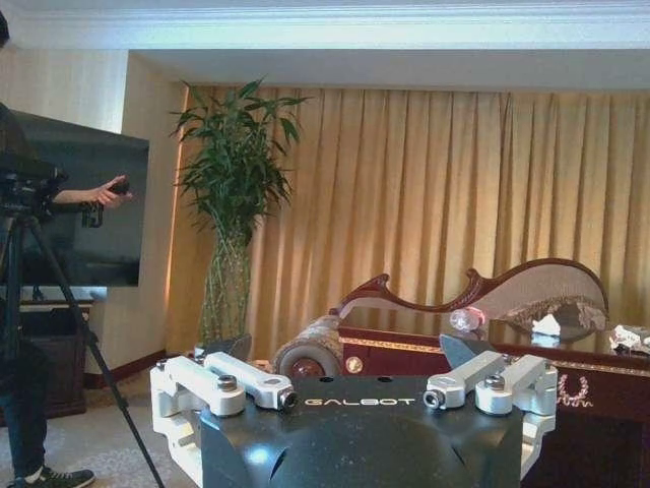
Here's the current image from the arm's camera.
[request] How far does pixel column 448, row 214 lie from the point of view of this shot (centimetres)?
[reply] 313.8
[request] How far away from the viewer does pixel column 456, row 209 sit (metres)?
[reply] 3.119
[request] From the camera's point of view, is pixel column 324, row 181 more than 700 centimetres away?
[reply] No
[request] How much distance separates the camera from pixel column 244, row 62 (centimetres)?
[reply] 276.5
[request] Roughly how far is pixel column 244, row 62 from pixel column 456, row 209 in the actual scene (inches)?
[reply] 74.9
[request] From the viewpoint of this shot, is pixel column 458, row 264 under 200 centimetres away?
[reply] No
